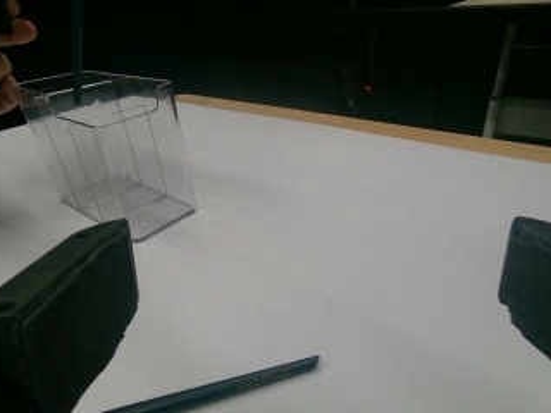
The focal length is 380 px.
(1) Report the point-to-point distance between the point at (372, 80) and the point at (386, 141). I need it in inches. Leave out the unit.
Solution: 70.7
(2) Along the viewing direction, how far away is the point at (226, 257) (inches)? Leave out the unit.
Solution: 9.9
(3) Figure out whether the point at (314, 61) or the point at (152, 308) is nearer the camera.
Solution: point at (152, 308)
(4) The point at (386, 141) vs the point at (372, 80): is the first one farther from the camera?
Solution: no
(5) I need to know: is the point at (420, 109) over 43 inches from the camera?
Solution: yes
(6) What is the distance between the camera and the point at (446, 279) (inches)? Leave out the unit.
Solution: 8.5
